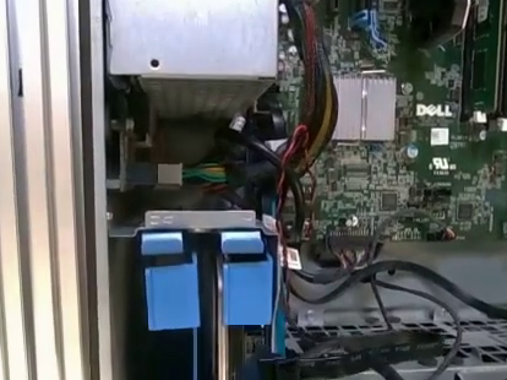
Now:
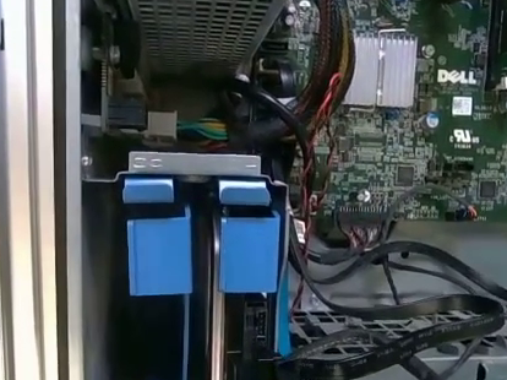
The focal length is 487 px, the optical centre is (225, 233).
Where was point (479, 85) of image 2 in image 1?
[454, 117]
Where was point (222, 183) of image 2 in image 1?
[223, 235]
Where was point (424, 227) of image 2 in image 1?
[408, 246]
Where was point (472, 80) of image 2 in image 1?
[448, 112]
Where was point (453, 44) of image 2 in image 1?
[430, 81]
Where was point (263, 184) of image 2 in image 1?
[258, 234]
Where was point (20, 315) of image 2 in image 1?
[42, 336]
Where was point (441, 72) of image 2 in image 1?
[419, 107]
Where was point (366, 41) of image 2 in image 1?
[350, 81]
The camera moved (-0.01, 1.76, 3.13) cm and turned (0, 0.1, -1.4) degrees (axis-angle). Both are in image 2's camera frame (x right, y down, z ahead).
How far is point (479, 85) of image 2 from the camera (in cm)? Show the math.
Match in image 1: (454, 117)
Lens distortion: small
Corrected for the turn = (454, 117) rotated by (0, -0.1, 1.4) degrees = (456, 123)
Disparity in y = 123 - 85 = 38 px
Pixels from centre = 123 - 233 = -110 px
Depth = (focal length * move down - pixels from centre * move ahead) / disparity = (487 * 1.76 - (-110) * 3.13) / 38 = (857.12 - (-344.3)) / 38 = 1201.42 / 38 = 31.6 cm
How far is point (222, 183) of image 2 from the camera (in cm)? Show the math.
Match in image 1: (223, 235)
Lens distortion: small
Corrected for the turn = (223, 235) rotated by (0, -0.1, 1.4) degrees = (222, 235)
Disparity in y = 235 - 183 = 52 px
Pixels from centre = 235 - 233 = 2 px
Depth = (focal length * move down - pixels from centre * move ahead) / disparity = (487 * 1.76 - 2 * 3.13) / 52 = (857.12 - 6.26) / 52 = 850.86 / 52 = 16.4 cm
